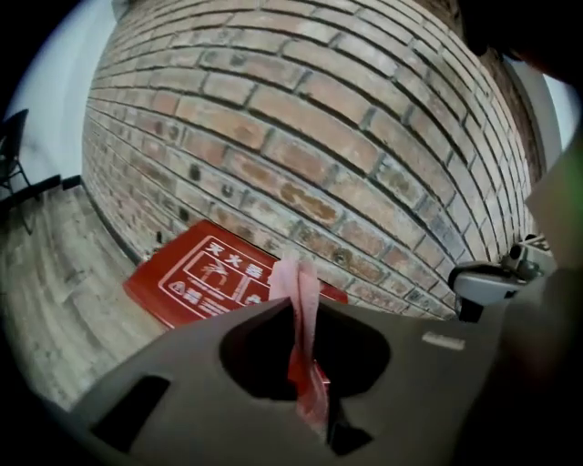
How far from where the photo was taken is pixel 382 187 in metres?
0.22

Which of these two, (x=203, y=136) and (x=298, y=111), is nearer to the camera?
(x=298, y=111)

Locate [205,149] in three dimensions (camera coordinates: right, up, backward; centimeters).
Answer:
(-17.8, 16.4, -22.3)

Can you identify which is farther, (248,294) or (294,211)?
(294,211)

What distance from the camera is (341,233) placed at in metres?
0.26

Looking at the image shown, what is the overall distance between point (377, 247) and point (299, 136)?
263 mm

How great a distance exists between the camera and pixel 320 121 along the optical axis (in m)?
0.19

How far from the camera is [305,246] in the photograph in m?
0.29

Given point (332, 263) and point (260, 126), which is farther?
point (332, 263)

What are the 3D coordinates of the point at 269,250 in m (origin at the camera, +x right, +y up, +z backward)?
(-0.057, -0.044, -0.303)

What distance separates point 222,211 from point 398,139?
36.8 cm

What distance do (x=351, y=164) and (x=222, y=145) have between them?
0.776 ft

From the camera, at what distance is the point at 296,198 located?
0.812ft

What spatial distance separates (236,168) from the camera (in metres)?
0.23

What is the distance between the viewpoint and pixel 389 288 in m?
0.31

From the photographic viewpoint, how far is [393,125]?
0.17 m

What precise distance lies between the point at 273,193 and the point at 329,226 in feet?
0.40
